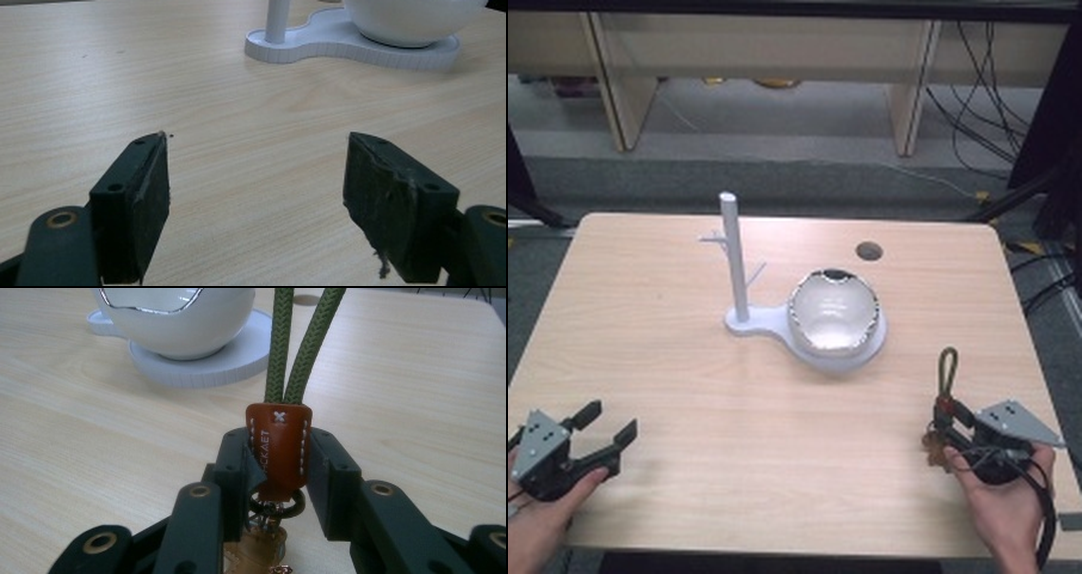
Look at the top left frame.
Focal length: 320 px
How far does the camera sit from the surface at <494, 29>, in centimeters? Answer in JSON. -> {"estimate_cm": 47.5}
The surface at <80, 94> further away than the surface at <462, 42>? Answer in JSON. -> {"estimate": false}
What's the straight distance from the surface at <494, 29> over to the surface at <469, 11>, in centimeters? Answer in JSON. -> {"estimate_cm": 23.8}
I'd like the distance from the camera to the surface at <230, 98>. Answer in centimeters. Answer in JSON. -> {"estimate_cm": 25.1}
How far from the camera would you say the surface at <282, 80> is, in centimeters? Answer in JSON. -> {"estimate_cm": 28.4}
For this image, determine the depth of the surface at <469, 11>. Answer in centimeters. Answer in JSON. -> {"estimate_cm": 29.6}
